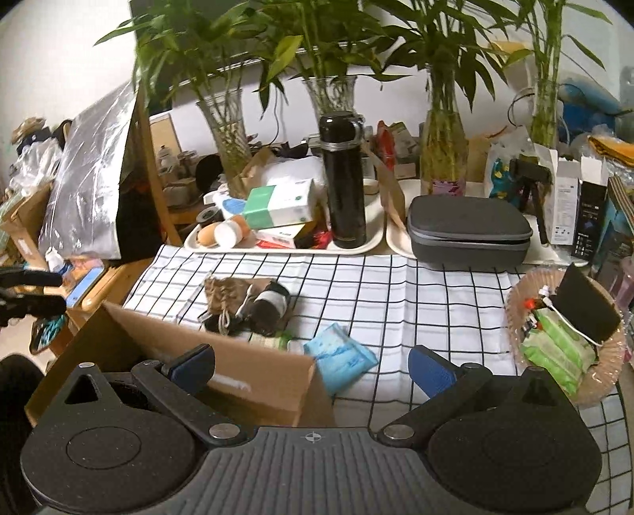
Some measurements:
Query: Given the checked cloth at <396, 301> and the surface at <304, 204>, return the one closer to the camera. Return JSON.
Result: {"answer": "checked cloth at <396, 301>"}
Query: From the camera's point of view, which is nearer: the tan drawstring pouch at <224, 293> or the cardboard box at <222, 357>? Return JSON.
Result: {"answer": "cardboard box"}
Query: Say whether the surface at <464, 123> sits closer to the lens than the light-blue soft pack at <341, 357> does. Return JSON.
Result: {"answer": false}
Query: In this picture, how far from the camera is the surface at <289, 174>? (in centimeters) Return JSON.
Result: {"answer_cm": 62.9}
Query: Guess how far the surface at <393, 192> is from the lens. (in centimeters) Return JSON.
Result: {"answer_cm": 50.1}
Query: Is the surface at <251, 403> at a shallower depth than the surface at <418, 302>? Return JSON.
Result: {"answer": true}
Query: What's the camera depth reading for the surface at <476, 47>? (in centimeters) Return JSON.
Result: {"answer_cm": 33.8}
